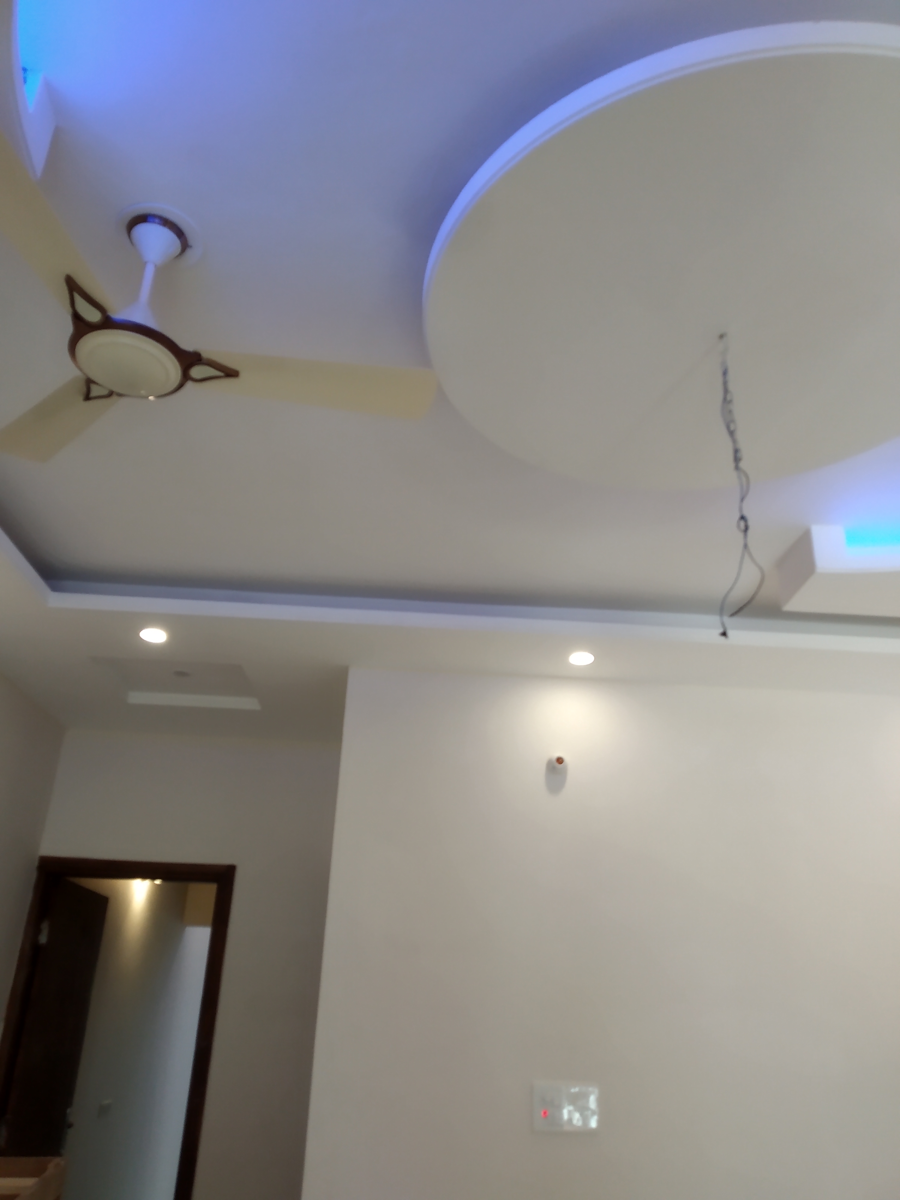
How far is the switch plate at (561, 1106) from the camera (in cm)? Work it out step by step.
Edges: (532, 1106), (598, 1106)
Real span ≈ 22.9 cm
Apparent span = 598 - 532 = 66 px
Focal length ≈ 900 px
Depth = focal length · real span / apparent span = 900 · 22.9 / 66 = 312.3 cm
